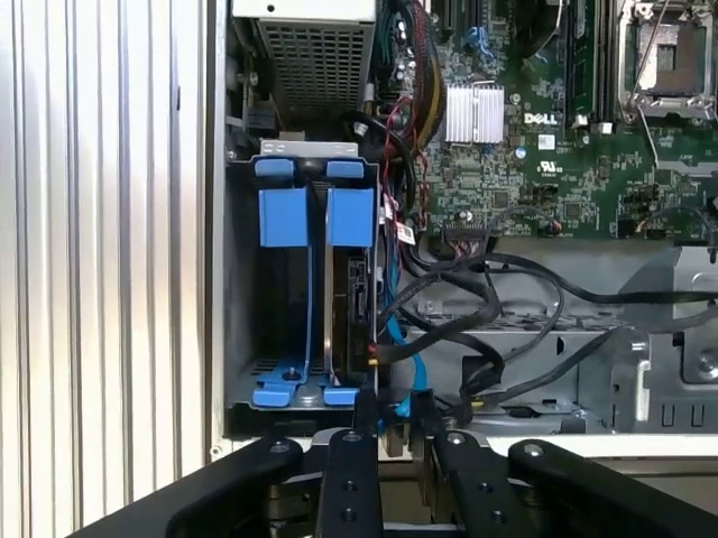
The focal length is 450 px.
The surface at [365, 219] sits 20.3 cm from the camera.
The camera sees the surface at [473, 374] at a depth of 26.0 cm.
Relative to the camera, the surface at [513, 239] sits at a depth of 35.6 cm.
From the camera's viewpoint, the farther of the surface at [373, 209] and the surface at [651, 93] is the surface at [651, 93].
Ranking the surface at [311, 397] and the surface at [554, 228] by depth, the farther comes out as the surface at [554, 228].
